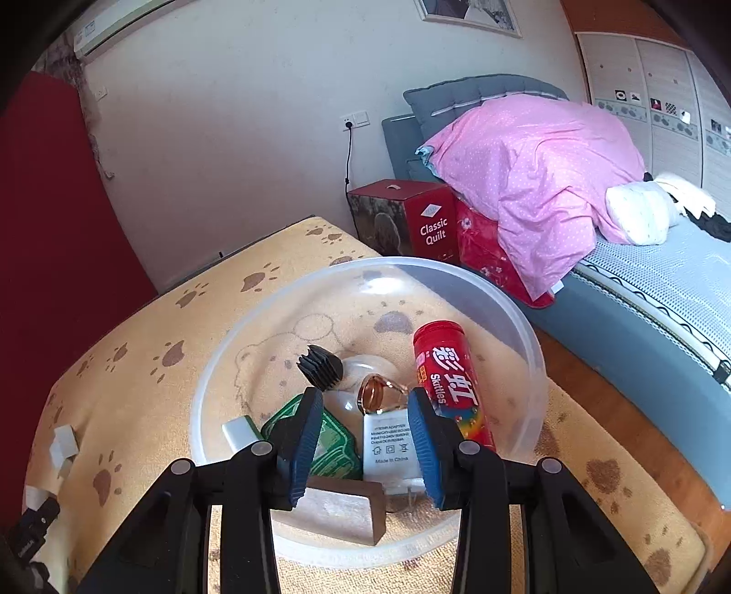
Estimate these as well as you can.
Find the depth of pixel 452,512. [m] 0.113 meters.
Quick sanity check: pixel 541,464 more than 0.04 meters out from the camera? Yes.
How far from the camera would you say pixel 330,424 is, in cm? 14.8 centimeters.
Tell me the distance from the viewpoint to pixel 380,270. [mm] 250 millimeters.
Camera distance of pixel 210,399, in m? 0.172 meters.
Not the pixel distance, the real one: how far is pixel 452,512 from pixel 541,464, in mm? 73 millimeters.
